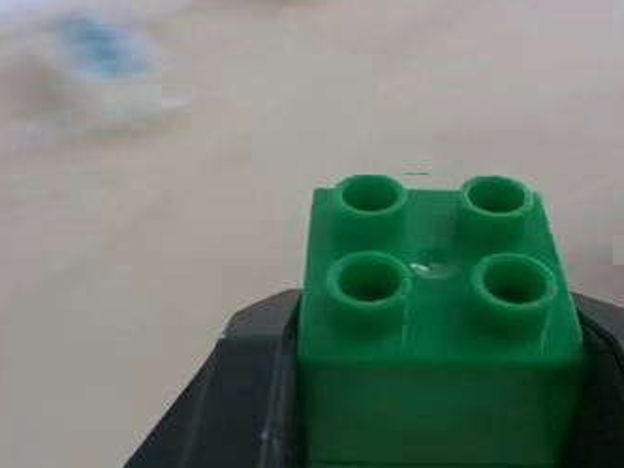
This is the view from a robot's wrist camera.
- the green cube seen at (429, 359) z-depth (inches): 3.0
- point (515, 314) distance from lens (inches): 3.0
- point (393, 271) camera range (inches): 3.3
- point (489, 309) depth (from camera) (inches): 3.1
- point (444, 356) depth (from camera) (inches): 3.0
